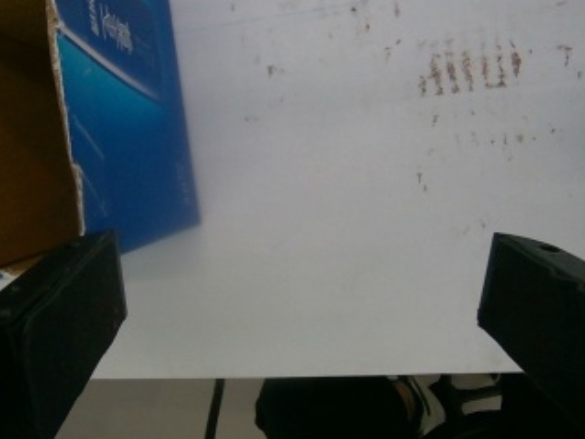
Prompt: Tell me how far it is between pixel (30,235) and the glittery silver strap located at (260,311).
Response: Not visible.

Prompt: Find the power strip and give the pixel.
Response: No power strip in this image.

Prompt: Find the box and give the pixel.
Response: (10,138)

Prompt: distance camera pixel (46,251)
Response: Roughly 10.5 inches.

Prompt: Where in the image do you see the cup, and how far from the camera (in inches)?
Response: No cup in view.

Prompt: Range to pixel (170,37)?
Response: Roughly 12.1 inches.

